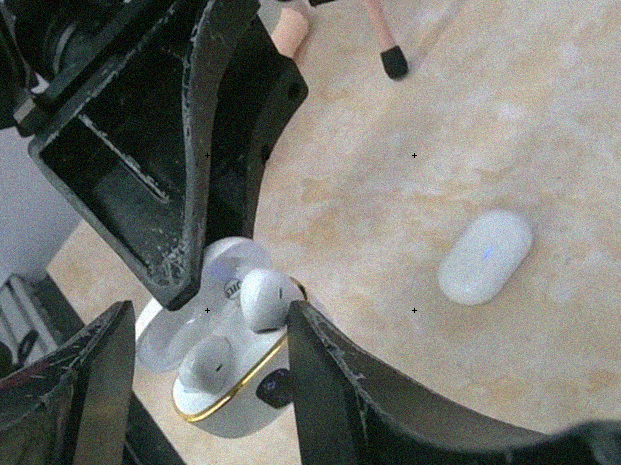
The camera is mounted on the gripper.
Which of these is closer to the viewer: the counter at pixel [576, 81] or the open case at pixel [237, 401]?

The open case, I think.

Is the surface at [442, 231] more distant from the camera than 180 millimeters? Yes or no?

Yes

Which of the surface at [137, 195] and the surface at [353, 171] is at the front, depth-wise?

The surface at [137, 195] is closer to the camera.

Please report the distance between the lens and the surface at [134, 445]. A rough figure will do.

The surface at [134, 445] sits about 450 millimeters away.

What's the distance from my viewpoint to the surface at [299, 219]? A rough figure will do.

About 484 millimeters.

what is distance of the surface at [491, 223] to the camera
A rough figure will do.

About 363 millimeters.

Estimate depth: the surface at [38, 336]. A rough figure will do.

I'd estimate 616 millimeters.

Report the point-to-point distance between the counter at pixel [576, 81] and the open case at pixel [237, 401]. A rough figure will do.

Roughly 364 millimeters.

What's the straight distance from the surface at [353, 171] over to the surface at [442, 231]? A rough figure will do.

About 107 millimeters.

